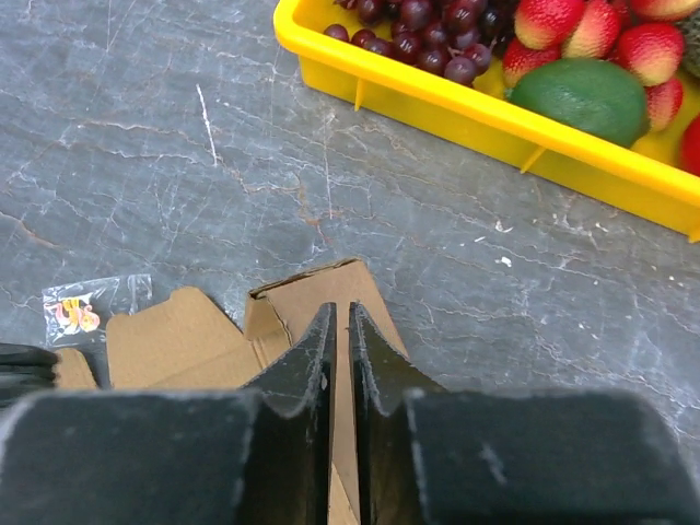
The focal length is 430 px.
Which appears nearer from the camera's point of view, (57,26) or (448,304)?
(448,304)

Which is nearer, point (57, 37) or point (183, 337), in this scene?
point (183, 337)

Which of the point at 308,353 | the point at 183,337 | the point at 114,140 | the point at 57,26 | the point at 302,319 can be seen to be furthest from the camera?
the point at 57,26

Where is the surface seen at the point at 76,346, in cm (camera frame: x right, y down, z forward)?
(-16.8, 5.1, 26.2)

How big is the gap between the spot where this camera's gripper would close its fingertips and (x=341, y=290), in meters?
0.035

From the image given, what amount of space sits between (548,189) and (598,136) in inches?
2.16

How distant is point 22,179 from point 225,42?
17.5 centimetres

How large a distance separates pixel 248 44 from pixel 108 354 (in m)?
0.244

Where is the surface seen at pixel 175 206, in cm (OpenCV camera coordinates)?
(-11.7, -3.9, 28.9)

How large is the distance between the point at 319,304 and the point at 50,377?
3.70 inches

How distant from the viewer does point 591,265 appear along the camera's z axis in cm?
29.3

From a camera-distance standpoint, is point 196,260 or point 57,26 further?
point 57,26

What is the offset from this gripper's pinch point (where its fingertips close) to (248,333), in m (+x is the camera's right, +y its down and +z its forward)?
(-0.054, 0.022, 0.095)

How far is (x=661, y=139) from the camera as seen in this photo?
31.3cm

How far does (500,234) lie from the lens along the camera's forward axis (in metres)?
0.295

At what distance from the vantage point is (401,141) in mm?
310

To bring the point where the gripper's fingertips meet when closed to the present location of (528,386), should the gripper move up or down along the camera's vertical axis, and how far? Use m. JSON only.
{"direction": "down", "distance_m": 0.060}

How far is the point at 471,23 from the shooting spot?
27.6 centimetres

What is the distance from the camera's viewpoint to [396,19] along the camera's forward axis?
30.4 cm

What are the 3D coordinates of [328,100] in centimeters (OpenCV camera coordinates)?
(-1.4, -12.1, 31.6)

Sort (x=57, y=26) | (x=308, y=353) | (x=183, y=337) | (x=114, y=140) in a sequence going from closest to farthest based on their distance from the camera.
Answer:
(x=308, y=353) → (x=183, y=337) → (x=114, y=140) → (x=57, y=26)

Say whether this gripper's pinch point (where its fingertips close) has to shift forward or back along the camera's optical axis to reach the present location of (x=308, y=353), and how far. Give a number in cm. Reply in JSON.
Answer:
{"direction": "back", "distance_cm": 4.9}

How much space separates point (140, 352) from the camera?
0.260 meters

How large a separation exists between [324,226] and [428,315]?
9.1 cm

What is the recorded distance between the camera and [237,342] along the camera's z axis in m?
0.265

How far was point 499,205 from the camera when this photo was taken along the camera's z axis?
301 millimetres

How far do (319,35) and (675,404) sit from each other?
0.321 metres
